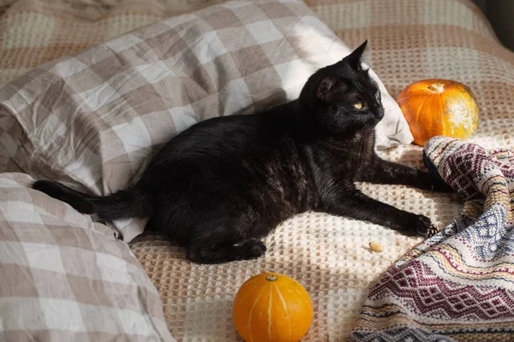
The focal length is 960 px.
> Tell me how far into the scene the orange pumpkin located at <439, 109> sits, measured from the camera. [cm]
185.3 centimeters, roughly.
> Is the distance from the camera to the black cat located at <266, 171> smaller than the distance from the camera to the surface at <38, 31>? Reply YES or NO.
YES
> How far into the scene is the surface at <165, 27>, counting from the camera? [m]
Looks like 1.890 meters.
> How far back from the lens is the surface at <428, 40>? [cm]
Looks like 214.1 centimeters.
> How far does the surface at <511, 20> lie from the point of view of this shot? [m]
About 2.465 meters.
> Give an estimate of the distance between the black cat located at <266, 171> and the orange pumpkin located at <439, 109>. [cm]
Best guess: 38.2 centimeters.
